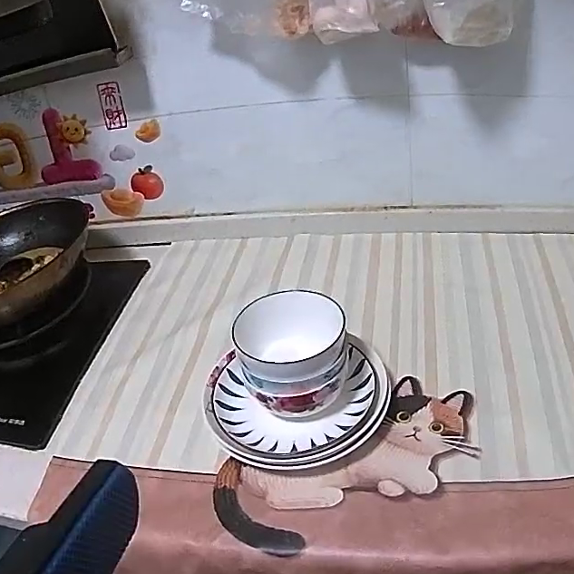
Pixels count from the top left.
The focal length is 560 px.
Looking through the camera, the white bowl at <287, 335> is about 57 cm away.
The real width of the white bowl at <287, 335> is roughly 11 cm.
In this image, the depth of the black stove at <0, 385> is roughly 67 cm.
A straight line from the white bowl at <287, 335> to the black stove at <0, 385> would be 46 cm long.
